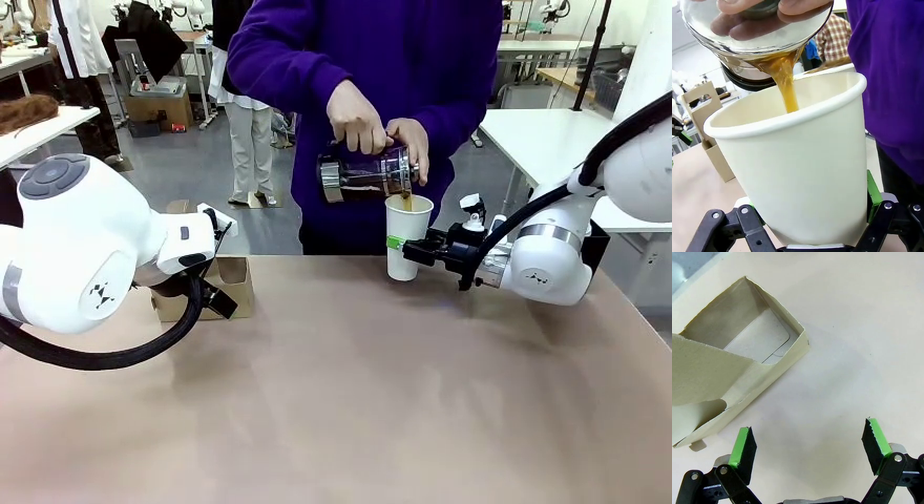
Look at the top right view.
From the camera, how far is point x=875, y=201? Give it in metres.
About 0.10 metres.
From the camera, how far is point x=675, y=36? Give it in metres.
About 3.70 metres.
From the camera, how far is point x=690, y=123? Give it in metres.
About 2.17 metres.
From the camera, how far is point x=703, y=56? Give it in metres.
About 5.36 metres.
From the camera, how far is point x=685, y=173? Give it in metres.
About 0.53 metres.
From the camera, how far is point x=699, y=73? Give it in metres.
About 5.44 metres.
